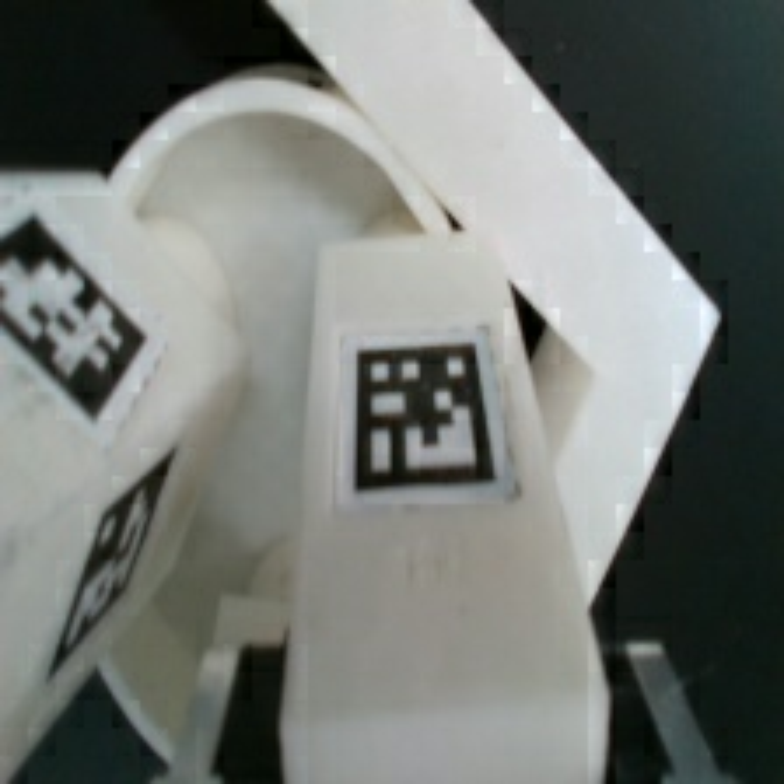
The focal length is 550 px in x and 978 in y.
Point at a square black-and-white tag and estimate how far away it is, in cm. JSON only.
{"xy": [421, 414], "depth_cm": 7.8}
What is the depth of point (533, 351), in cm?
14.8
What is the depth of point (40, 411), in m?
0.073
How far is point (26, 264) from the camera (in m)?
0.084
